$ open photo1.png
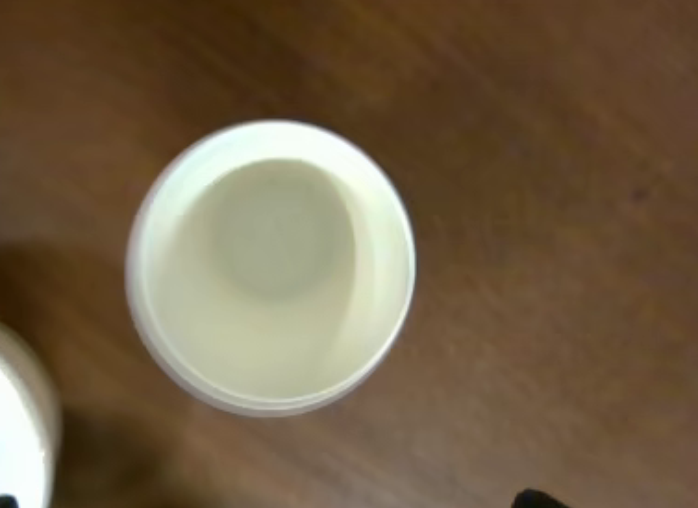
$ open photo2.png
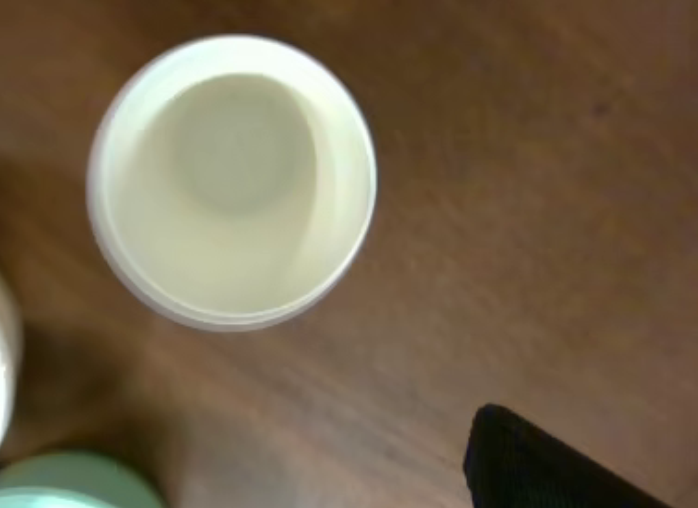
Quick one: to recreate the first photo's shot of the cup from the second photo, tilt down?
no
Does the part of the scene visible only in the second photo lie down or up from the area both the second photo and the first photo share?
down
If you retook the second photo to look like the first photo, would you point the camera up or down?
up
